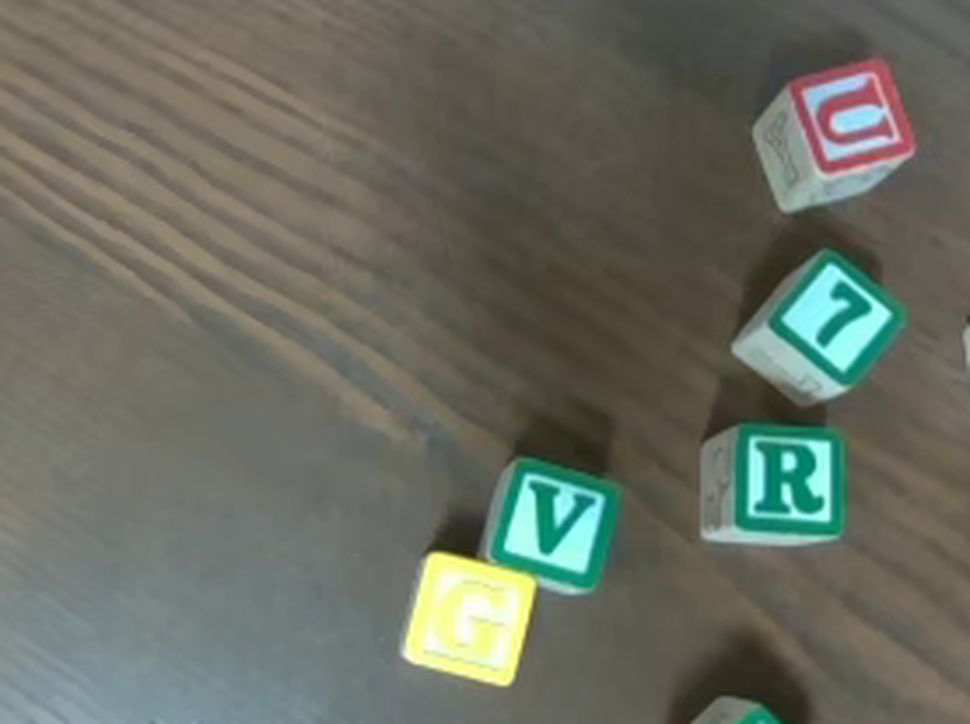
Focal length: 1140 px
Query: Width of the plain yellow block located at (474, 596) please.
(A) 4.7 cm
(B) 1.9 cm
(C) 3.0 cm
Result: (C) 3.0 cm
